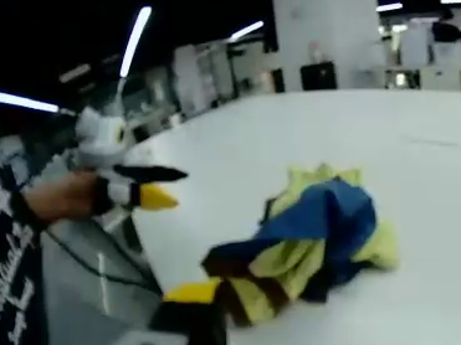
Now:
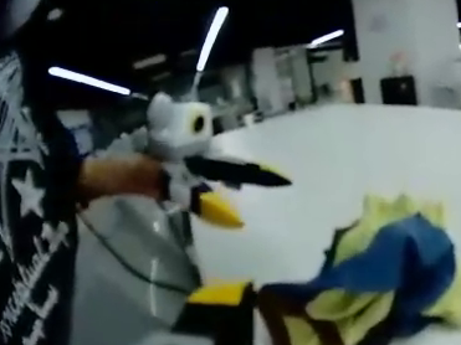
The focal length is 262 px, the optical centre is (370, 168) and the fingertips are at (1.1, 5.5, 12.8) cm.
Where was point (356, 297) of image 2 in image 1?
[291, 252]
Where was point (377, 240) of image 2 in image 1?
[301, 200]
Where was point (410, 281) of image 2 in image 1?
[336, 231]
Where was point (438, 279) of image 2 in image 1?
[361, 228]
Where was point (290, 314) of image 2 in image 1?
[235, 276]
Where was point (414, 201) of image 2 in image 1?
[333, 168]
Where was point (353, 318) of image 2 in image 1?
[292, 271]
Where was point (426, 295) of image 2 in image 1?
[353, 243]
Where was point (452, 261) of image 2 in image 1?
[372, 211]
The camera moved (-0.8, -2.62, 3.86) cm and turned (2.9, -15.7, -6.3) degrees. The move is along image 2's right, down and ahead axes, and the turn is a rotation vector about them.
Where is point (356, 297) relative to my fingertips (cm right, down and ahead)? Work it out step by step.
Same point in image 1: (291, 252)
Lens distortion: too large to triangulate
Depth ≈ 22.8 cm
Right of the camera ≈ -1.4 cm
Down from the camera ≈ 12.3 cm
From the fingertips = (right, down, depth) - fingertips = (-1.4, 12.3, 22.8) - (1.1, 5.5, 12.8) = (-2.5, 6.8, 10.0) cm
Would closing now pinch that exact spot? no
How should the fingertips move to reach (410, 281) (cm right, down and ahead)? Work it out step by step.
Same point in image 1: (336, 231)
Lens distortion: too large to triangulate
Depth ≈ 22.7 cm
Right of the camera ≈ 3.8 cm
Down from the camera ≈ 10.6 cm
From the fingertips = (right, down, depth) - fingertips = (3.8, 10.6, 22.7) - (1.1, 5.5, 12.8) = (2.7, 5.1, 9.9) cm
Would closing now pinch that exact spot? no
